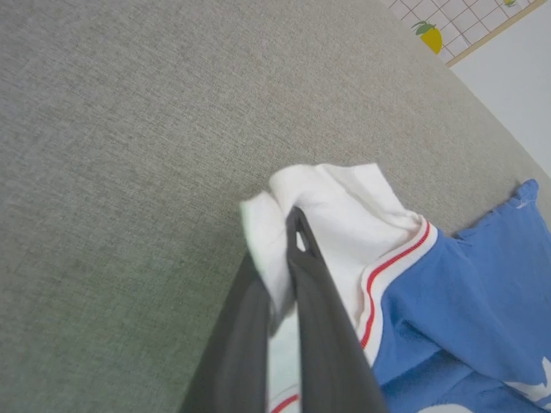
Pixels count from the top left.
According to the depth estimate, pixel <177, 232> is 127 millimetres from the camera.
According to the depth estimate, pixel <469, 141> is 301 millimetres from the camera.
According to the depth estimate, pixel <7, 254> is 98 millimetres from the camera.
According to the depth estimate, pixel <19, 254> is 99 millimetres from the camera.
